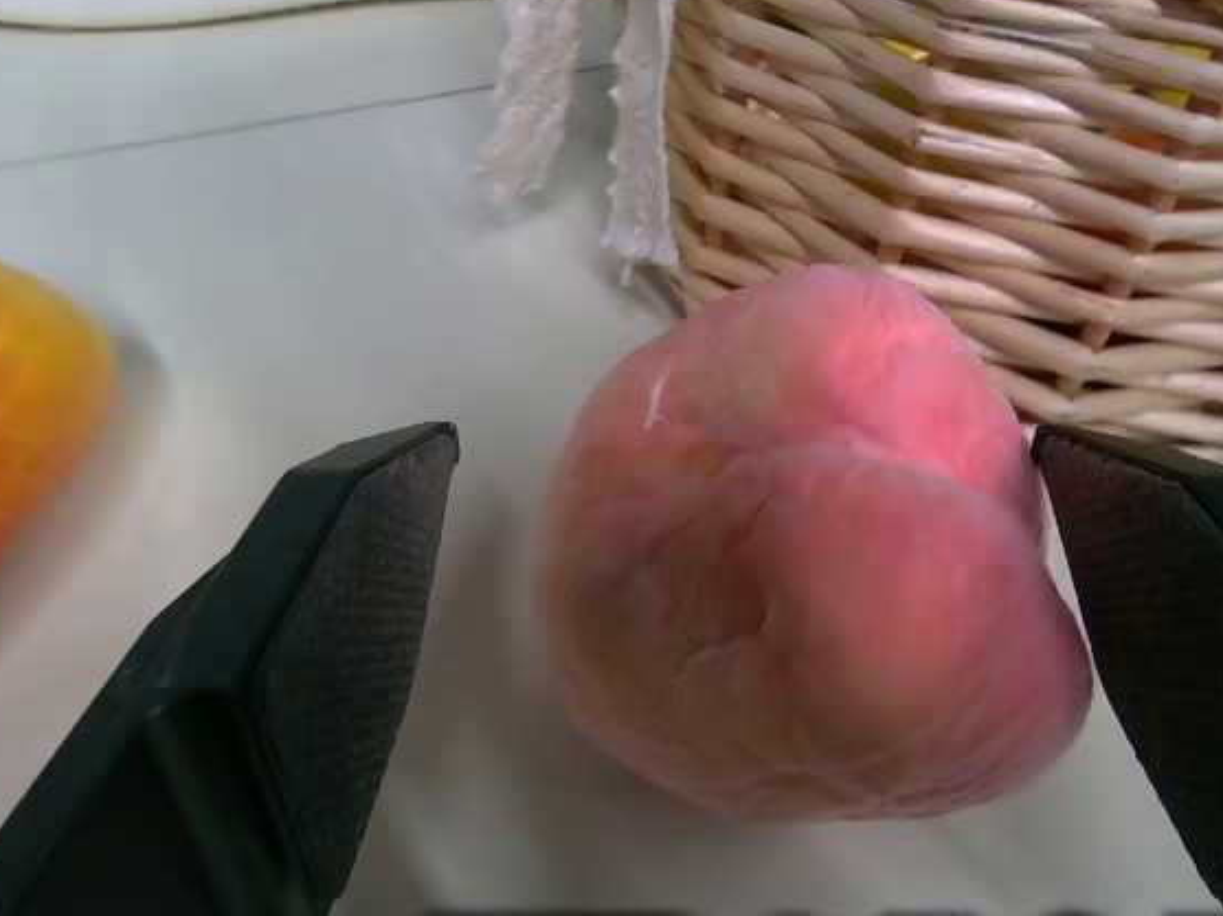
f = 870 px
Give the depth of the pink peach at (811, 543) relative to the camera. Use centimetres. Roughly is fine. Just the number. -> 7
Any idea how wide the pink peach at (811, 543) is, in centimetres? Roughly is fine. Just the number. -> 5
